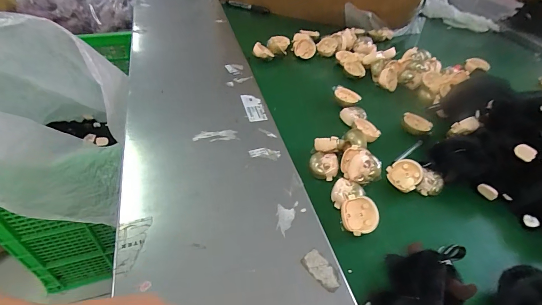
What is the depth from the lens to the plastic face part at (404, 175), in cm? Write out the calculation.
Edge pixels: (386, 175), (423, 175)
Actual size across the line of sight: about 5.6 cm
Apparent size = 423 - 386 = 37 px
Focal length: about 310 px
Distance = focal length * actual size / apparent size = 310 * 5.6 / 37 = 46.9 cm
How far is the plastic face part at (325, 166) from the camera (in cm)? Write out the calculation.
Edge pixels: (309, 166), (339, 166)
Actual size across the line of sight: about 4.7 cm
Apparent size = 339 - 309 = 30 px
Distance = focal length * actual size / apparent size = 310 * 4.7 / 30 = 48.6 cm
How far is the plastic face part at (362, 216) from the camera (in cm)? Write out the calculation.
Edge pixels: (359, 196), (359, 236)
Actual size across the line of sight: about 5.4 cm
Apparent size = 236 - 196 = 40 px
Distance = focal length * actual size / apparent size = 310 * 5.4 / 40 = 41.9 cm
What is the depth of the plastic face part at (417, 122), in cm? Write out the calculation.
Edge pixels: (402, 116), (431, 131)
Actual size across the line of sight: about 5.9 cm
Apparent size = sqrt((431 - 402)^2 + (131 - 116)^2) = 33 px
Distance = focal length * actual size / apparent size = 310 * 5.9 / 33 = 55.4 cm
